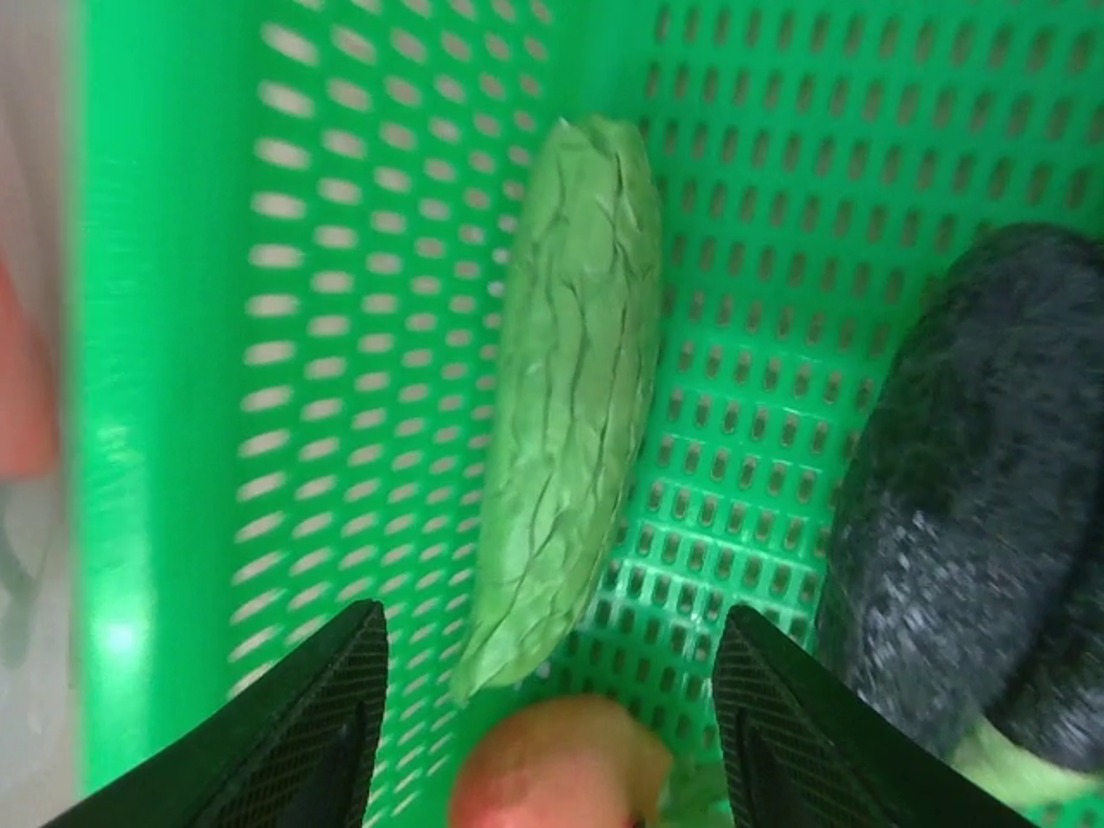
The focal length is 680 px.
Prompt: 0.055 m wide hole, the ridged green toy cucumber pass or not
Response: Yes.

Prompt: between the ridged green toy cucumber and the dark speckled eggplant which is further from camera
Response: The ridged green toy cucumber is the more distant one.

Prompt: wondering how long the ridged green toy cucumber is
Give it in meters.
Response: close to 0.123 m

